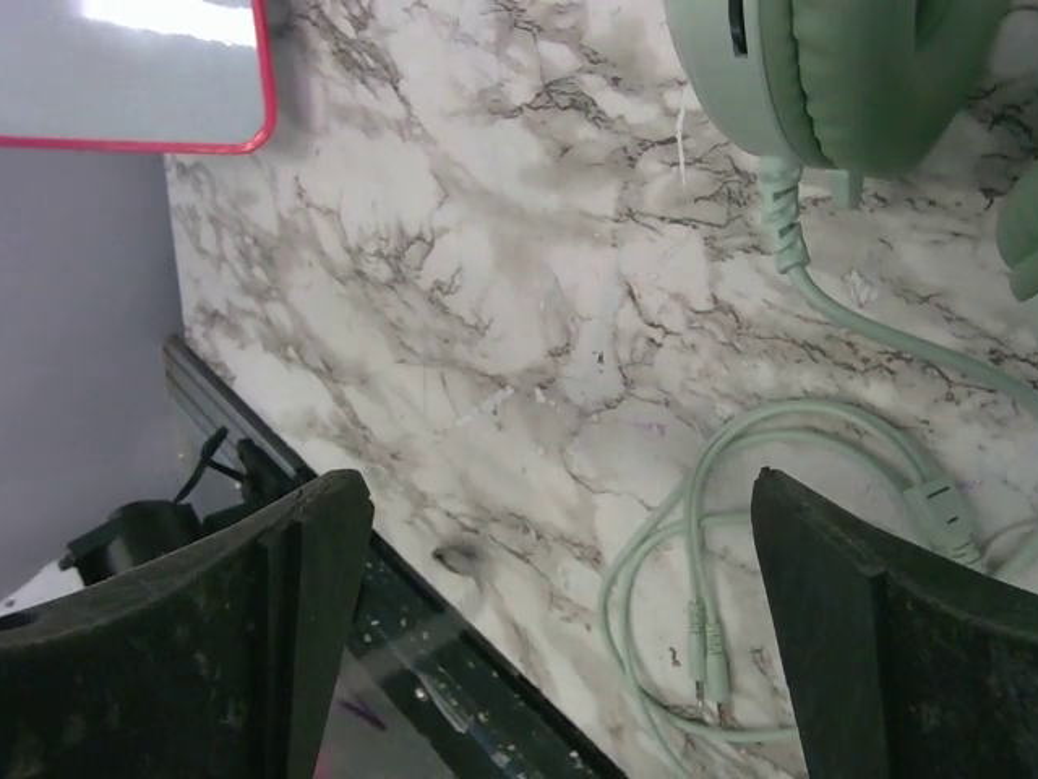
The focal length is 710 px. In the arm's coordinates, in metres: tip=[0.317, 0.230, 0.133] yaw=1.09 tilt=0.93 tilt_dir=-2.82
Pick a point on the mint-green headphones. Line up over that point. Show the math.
Mint-green headphones: at (834, 80)
Going straight down, the gripper lands at: (819, 378)
Offset right in the picture ~ 0.041 m
Offset up in the picture ~ 0.078 m
Picture right, in the arm's axes = (cos(yaw), sin(yaw)) = (cos(1.09), sin(1.09)) = (0.462, 0.887)
Picture up, in the arm's axes = (-sin(yaw), cos(yaw)) = (-0.887, 0.462)
Move = offset right * picture right + offset up * picture up = 0.041 * (0.462, 0.887) + 0.078 * (-0.887, 0.462) = (-0.050, 0.072) m
Goal = tip + move = (0.317, 0.230) + (-0.050, 0.072) = (0.267, 0.302) m
Distance to move = sqrt((-0.050)**2 + 0.072**2) = 0.088 m
Lined up before moving (within 0.02 m)? 0.088 >= 0.02, so no
